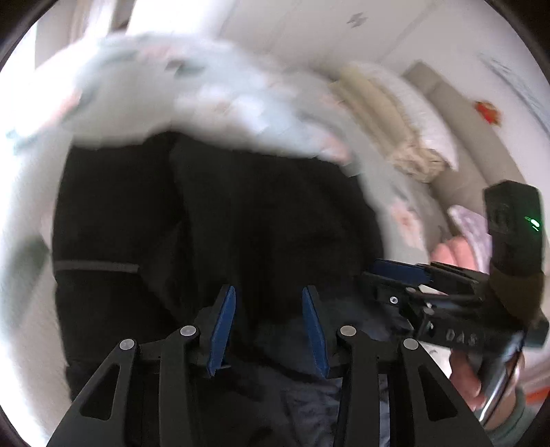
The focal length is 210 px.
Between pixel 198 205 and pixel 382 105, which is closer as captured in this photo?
pixel 198 205

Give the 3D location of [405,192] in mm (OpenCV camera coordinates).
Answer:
(499, -156, 662)

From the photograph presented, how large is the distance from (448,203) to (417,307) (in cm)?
111.2

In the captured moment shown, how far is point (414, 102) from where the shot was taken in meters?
0.599

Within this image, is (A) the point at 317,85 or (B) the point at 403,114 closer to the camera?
(B) the point at 403,114

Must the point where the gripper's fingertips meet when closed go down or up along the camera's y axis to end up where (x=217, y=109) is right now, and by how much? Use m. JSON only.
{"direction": "up", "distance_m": 0.277}

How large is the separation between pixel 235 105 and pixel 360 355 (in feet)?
1.520

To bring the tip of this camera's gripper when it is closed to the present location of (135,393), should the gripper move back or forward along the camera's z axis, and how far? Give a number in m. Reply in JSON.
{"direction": "back", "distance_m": 0.085}

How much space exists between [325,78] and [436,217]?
0.968 metres

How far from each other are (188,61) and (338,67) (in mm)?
1621

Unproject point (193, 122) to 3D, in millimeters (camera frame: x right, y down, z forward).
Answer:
(-130, -187, 306)

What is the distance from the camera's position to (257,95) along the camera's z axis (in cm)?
45.3

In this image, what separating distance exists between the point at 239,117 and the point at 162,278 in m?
0.336

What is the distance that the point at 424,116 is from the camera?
57.0 centimetres

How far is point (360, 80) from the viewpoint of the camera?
0.748 m

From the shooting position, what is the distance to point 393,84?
2.166 feet

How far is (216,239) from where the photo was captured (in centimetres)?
19.4

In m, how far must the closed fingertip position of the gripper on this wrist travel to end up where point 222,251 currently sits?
0.078

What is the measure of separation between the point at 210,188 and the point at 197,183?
0.015 m

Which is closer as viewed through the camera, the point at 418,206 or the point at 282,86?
the point at 282,86

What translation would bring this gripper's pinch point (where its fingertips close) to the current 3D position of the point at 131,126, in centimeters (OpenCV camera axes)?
(-21.4, -20.1, 11.3)

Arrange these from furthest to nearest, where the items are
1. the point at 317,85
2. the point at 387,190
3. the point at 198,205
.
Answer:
the point at 317,85 > the point at 387,190 > the point at 198,205

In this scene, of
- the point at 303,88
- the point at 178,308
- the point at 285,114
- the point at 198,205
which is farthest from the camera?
the point at 303,88

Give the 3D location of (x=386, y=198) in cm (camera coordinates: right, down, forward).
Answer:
(32.4, -10.2, 53.1)

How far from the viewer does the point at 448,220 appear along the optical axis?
0.836m

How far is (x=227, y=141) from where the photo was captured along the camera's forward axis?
0.322m

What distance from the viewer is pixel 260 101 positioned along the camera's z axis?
1.449 ft
